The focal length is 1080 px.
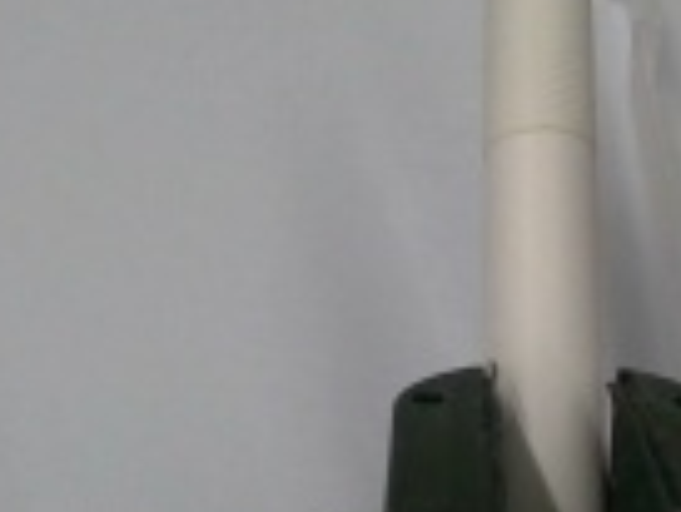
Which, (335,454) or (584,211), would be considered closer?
(584,211)

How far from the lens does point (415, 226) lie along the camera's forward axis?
0.590 feet

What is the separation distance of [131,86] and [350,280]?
0.187 ft

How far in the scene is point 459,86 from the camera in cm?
19.1

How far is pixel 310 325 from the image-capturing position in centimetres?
17.5

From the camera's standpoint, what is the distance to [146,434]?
17.1 centimetres

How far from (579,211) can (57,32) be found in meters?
0.141

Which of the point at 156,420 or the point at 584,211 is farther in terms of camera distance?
the point at 156,420

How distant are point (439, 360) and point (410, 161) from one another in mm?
37

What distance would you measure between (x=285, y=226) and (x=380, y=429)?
0.130 ft

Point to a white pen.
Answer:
(539, 176)

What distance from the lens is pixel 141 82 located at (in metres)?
0.202

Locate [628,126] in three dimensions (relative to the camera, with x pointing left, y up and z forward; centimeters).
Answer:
(-4.9, 2.2, 18.2)

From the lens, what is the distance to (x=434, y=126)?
0.188m

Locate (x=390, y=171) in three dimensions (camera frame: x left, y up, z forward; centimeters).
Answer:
(-0.9, 1.4, 18.5)

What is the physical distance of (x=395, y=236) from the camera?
18.0 centimetres

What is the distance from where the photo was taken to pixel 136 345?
0.178 m
